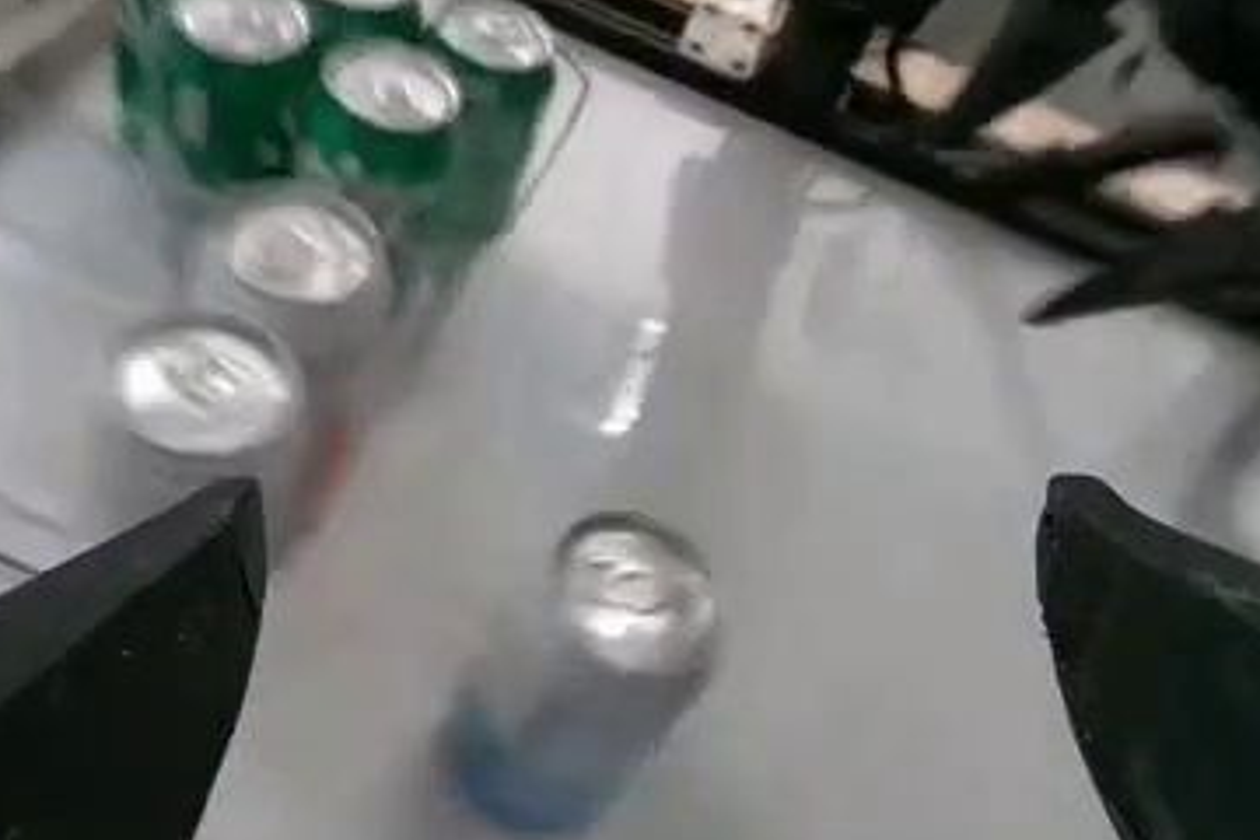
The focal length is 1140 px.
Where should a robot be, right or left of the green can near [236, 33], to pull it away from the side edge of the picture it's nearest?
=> Right
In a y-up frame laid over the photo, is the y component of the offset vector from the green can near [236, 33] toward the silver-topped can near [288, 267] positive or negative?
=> Negative
